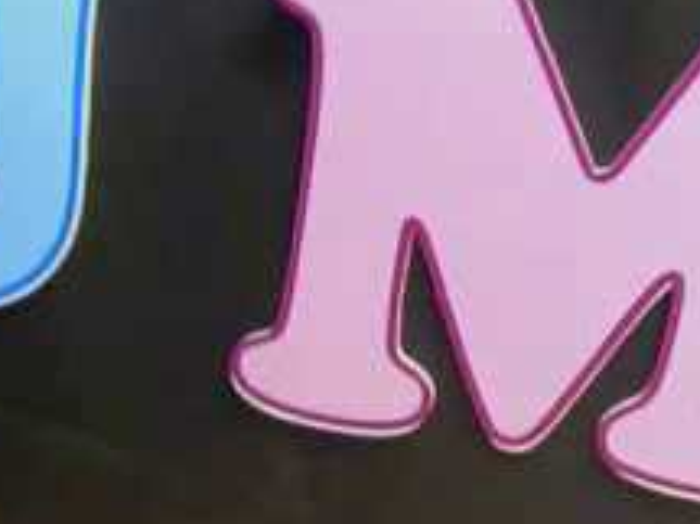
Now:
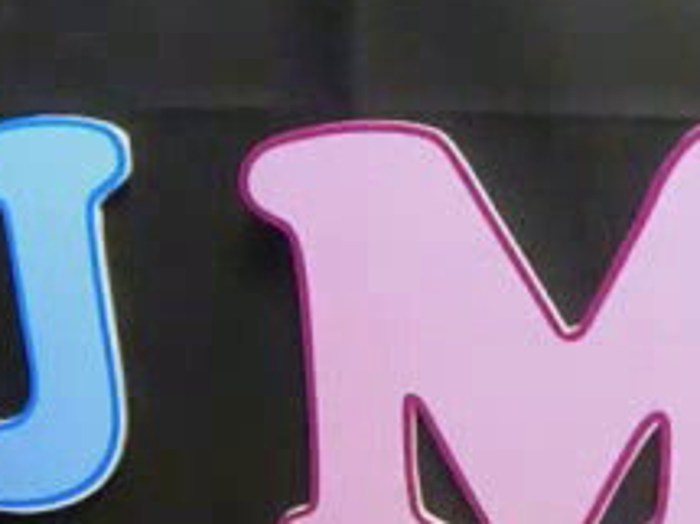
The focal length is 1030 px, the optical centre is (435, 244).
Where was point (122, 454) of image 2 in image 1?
[66, 254]
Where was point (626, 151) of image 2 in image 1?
out of view
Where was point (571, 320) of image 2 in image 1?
[602, 160]
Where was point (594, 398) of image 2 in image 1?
[609, 249]
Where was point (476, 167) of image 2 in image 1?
out of view
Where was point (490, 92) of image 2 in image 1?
out of view
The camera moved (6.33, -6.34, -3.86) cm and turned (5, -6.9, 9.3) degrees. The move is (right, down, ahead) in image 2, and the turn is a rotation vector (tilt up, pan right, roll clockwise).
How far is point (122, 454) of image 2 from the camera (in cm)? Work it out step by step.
In image 1: (66, 254)
Lens distortion: too large to triangulate
Depth by eye ~ 64.0 cm
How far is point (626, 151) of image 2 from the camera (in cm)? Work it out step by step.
In image 1: out of view, so can't triangulate
Depth by eye ~ 50.6 cm
